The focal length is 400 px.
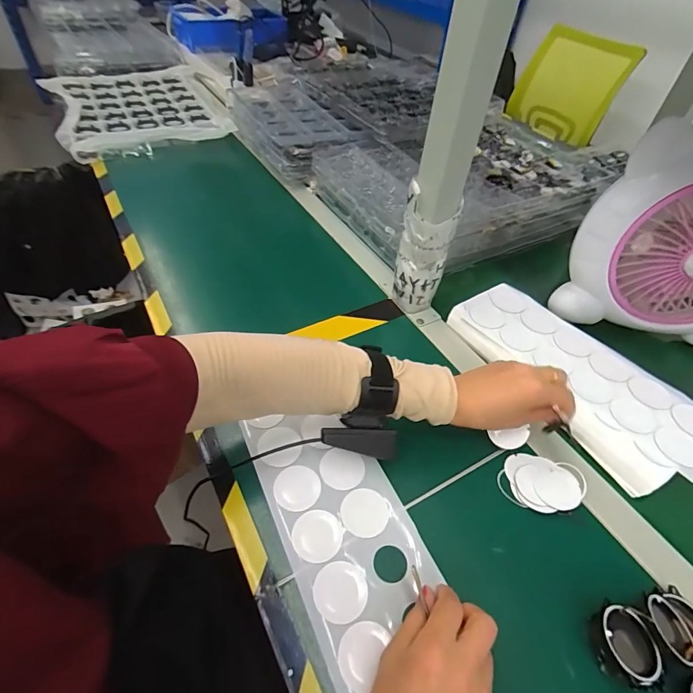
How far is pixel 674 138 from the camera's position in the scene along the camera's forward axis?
42.6 cm

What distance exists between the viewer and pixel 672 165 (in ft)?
1.43

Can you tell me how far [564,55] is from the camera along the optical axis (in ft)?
5.22

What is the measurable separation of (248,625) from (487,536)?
0.23 m

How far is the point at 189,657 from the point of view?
1.155ft

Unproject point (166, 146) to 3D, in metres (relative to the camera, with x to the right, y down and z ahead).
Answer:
(-0.362, -0.403, 0.811)

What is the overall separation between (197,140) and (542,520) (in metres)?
0.87

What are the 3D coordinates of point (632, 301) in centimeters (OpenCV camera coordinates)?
(37.3, -5.9, 52.5)

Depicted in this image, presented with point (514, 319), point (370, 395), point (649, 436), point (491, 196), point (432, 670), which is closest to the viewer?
point (432, 670)

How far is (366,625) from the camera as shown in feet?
1.01

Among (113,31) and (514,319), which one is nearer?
(514,319)

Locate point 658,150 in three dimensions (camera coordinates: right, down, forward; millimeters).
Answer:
(339, -212, 437)

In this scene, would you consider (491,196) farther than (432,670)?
Yes

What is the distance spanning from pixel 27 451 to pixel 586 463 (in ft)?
1.51

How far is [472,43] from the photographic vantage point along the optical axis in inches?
13.09

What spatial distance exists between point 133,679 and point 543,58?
2208 mm

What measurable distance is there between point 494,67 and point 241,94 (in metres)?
0.70

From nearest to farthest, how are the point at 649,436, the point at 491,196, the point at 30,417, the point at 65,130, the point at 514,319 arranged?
the point at 30,417, the point at 649,436, the point at 514,319, the point at 491,196, the point at 65,130

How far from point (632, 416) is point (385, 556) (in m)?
0.29

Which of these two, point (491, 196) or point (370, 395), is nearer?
point (370, 395)

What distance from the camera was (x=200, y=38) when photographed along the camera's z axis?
126.2cm

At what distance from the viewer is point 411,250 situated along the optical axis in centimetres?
48.7

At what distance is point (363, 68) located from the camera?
95.7 centimetres
